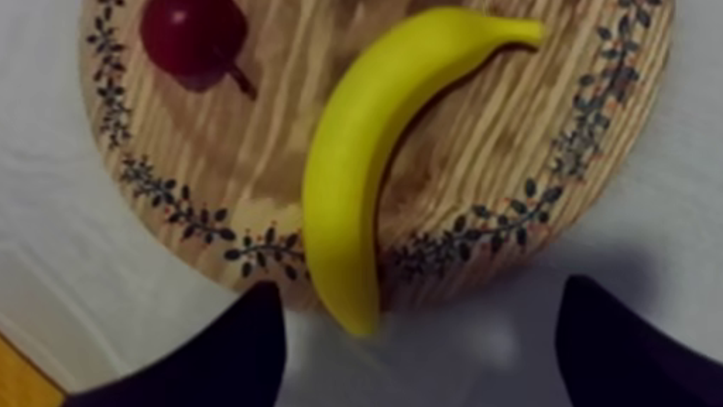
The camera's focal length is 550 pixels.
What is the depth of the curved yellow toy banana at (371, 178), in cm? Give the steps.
Actual size ~ 13.6 cm
Endpoints: (312, 281), (470, 10)
Size in the image = sqrt((470 - 312)**2 + (281 - 10)**2) = 314 px
Distance = focal length * actual size / size in the image = 550 * 13.6 / 314 = 23.8 cm
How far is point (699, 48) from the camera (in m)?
0.235
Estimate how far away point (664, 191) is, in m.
0.240
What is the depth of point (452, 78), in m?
0.240
